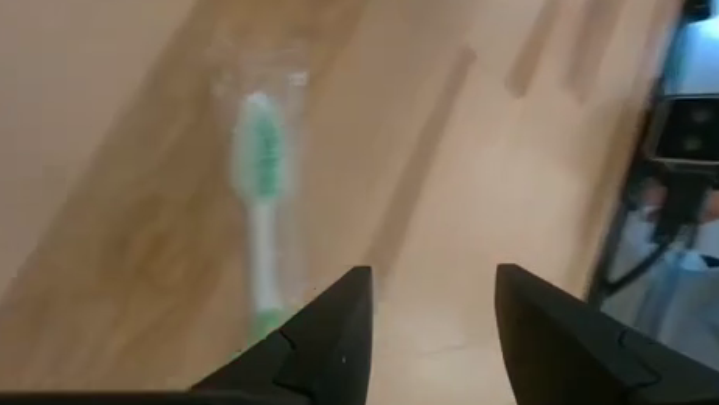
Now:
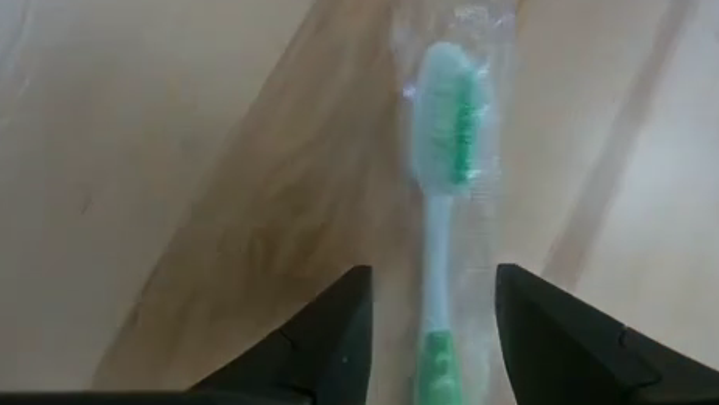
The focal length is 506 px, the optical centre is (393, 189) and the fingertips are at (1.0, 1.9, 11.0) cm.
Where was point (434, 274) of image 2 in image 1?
[260, 264]
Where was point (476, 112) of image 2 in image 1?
[279, 146]
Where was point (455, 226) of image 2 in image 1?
[275, 229]
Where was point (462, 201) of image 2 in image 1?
[279, 211]
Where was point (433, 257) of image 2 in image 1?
[258, 250]
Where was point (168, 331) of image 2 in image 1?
[35, 316]
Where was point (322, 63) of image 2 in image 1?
[159, 110]
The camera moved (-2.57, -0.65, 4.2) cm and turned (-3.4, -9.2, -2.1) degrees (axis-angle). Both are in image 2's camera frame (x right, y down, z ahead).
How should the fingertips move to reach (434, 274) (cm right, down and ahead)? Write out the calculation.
Match in image 1: (260, 264)
Lens distortion: small
Corrected for the turn = (260, 264) rotated by (3.4, 9.2, 2.1) degrees = (343, 229)
Disparity in x = 343 - 434 = -91 px
Pixels from centre = 343 - 393 = -50 px
Depth = (focal length · move right - pixels from centre · move ahead) / disparity = (506 · (-2.57) - (-50) · 4.2) / (-91) = (-1300.42 - (-210)) / (-91) = -1090.42 / (-91) = 12.0 cm
Right of the camera = (x - centre x) · depth / focal length = (434 - 393) · 12.0 / 506 = 1.0 cm
Down from the camera = (y - centre y) · depth / focal length = (274 - 189) · 12.0 / 506 = 2.0 cm
Offset = (right, down, depth) - fingertips = (1.0, 2.0, 12.0) - (1.0, 1.9, 11.0) = (0.0, 0.1, 1.0) cm
Would closing now pinch that exact spot? maybe
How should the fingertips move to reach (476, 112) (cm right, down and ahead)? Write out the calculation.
Match in image 1: (279, 146)
Lens distortion: small
Corrected for the turn = (279, 146) rotated by (3.4, 9.2, 2.1) degrees = (364, 114)
Disparity in x = 364 - 476 = -112 px
Pixels from centre = 364 - 393 = -29 px
Depth = (focal length · move right - pixels from centre · move ahead) / disparity = (506 · (-2.57) - (-29) · 4.2) / (-112) = (-1300.42 - (-121.8)) / (-112) = -1178.62 / (-112) = 10.5 cm
Right of the camera = (x - centre x) · depth / focal length = (476 - 393) · 10.5 / 506 = 1.7 cm
Down from the camera = (y - centre y) · depth / focal length = (112 - 189) · 10.5 / 506 = -1.6 cm
Offset = (right, down, depth) - fingertips = (1.7, -1.6, 10.5) - (1.0, 1.9, 11.0) = (0.7, -3.5, -0.5) cm
Would closing now pinch that exact spot? no
